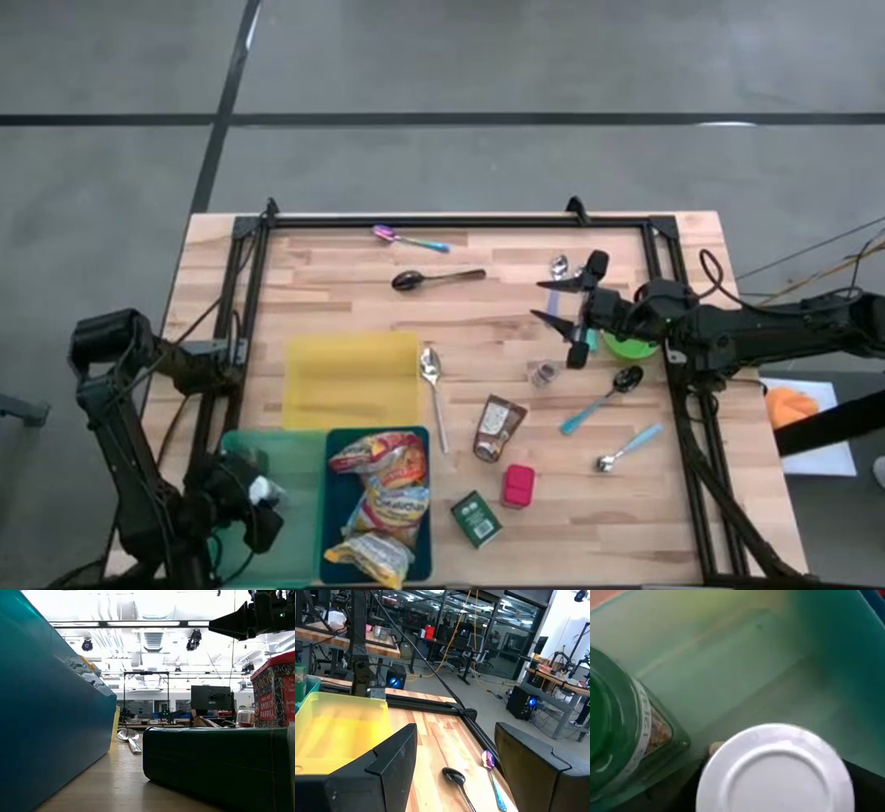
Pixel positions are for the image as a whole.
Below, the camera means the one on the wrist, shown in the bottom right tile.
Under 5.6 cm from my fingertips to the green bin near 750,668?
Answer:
Nope
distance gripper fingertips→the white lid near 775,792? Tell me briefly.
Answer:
3.8 cm away.
